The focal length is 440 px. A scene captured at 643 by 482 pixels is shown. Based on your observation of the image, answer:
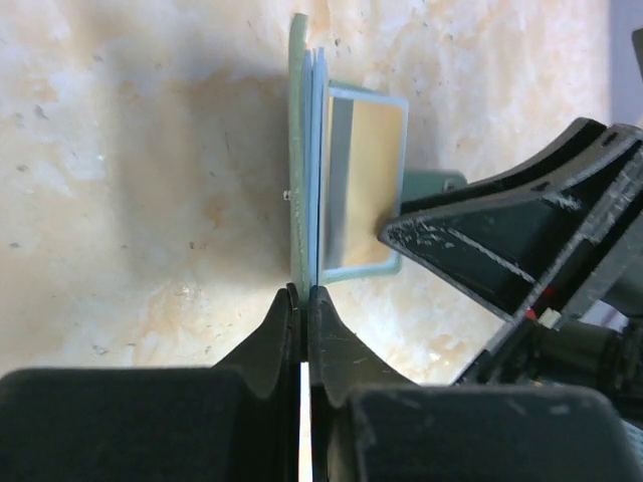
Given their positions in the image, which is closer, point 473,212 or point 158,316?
point 158,316

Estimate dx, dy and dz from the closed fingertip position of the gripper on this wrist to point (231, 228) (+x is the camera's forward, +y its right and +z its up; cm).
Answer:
(4.6, -3.5, 2.5)

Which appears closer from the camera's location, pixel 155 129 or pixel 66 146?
pixel 66 146

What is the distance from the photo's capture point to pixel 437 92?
0.29m

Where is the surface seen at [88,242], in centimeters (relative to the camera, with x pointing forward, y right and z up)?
(15.5, -8.5, -0.1)

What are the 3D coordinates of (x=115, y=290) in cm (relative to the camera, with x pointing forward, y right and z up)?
(16.4, -8.0, -1.9)

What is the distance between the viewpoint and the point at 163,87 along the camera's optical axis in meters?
0.17

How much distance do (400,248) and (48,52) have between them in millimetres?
175

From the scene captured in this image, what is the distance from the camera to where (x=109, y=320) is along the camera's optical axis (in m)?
0.16

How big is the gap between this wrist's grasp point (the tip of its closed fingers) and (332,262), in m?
0.07

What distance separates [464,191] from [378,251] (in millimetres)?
60

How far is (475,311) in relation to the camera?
360 millimetres

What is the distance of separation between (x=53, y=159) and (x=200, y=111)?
5.9 centimetres

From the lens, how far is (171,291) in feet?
0.59

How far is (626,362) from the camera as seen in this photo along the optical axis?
0.35 m

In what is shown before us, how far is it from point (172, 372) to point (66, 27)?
6.12 inches

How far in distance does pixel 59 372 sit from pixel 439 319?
1.031 feet

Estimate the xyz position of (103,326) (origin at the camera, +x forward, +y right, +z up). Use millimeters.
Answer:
(162, -83, -33)

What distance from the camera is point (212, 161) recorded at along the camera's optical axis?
18.5 centimetres

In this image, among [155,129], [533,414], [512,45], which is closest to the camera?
[533,414]

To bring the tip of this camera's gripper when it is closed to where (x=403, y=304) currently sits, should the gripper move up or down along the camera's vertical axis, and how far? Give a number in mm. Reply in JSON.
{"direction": "down", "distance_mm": 23}

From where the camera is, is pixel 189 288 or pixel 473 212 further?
pixel 473 212

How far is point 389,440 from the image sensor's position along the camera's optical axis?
31 millimetres

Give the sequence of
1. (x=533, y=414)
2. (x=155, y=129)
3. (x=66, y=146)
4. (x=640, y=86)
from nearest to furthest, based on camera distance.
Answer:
(x=533, y=414) < (x=66, y=146) < (x=155, y=129) < (x=640, y=86)

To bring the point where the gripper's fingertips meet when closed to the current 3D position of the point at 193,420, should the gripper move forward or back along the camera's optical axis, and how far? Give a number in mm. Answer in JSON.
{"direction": "back", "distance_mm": 118}

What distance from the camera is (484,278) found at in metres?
0.22

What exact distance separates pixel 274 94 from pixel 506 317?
157mm
